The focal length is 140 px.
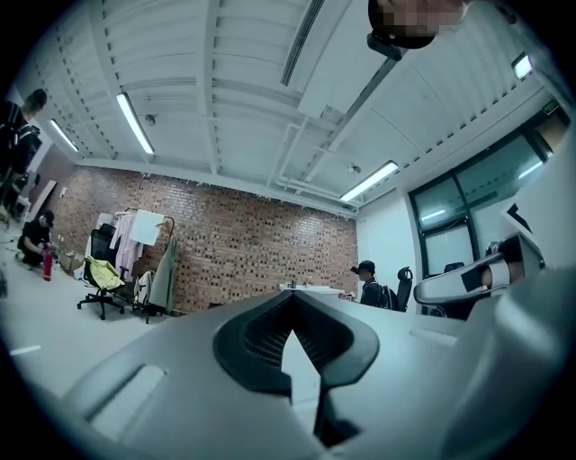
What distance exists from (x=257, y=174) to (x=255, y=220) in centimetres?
101.2

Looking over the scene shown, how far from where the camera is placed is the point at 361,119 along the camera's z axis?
53.82 inches

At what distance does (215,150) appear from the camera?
1.999 m

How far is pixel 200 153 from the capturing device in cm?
210.0

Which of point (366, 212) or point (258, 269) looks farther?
point (366, 212)

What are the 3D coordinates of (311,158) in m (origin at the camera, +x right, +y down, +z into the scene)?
(0.382, -1.166, 2.177)

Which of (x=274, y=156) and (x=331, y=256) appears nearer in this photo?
(x=274, y=156)

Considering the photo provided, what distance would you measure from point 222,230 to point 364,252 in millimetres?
2960

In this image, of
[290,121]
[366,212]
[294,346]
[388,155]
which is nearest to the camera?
[294,346]

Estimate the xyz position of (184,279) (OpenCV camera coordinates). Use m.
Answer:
(-1.704, 0.874, 1.774)

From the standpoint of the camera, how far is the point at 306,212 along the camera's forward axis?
112.94 inches

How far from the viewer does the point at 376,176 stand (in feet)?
5.863

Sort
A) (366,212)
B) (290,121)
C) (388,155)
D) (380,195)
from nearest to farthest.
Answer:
(290,121), (388,155), (380,195), (366,212)

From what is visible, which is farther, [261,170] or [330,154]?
[261,170]

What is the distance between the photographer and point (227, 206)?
2.352m

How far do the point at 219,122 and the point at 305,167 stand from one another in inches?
63.90

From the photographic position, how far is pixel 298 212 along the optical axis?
9.198ft

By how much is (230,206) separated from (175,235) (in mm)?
1121

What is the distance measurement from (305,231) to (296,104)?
84.21 inches

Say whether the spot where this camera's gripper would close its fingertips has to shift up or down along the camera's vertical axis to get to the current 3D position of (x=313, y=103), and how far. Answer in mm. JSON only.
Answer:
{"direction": "up", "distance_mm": 1273}

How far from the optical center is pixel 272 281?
223.9 centimetres

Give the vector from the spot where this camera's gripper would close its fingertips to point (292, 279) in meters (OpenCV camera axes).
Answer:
(0.035, 0.931, 2.248)

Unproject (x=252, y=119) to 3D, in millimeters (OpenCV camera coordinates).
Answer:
(-514, -1482, 1548)

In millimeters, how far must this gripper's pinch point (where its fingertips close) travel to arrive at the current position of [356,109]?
1943

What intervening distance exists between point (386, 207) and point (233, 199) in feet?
10.070

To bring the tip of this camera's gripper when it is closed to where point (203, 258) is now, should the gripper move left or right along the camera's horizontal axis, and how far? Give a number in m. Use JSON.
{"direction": "left", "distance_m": 1.420}

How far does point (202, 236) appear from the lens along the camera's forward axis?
2.060 m
